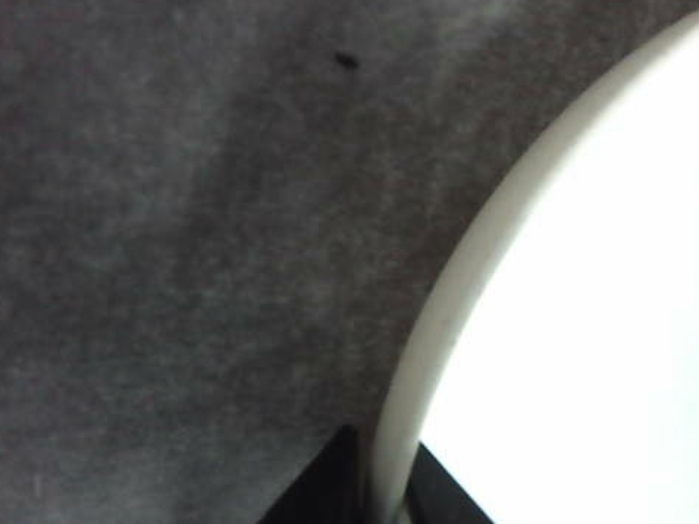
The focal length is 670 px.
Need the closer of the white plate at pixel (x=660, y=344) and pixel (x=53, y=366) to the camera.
Pixel (x=53, y=366)

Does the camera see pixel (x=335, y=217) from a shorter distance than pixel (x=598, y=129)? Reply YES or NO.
NO

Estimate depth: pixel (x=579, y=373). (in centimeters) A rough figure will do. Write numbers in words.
Fourteen centimetres

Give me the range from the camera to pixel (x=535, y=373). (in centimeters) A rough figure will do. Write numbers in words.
Fourteen centimetres

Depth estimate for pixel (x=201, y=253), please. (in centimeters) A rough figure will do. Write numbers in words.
Ten centimetres

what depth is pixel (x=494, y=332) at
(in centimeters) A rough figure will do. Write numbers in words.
Thirteen centimetres

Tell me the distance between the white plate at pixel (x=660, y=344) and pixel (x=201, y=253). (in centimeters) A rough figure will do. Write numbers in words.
Eleven centimetres

